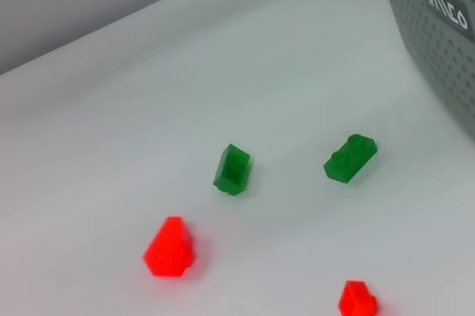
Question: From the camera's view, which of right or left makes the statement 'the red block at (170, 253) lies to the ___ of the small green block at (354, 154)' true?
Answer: Left.

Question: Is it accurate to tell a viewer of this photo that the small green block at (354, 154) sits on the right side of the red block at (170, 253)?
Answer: Yes.

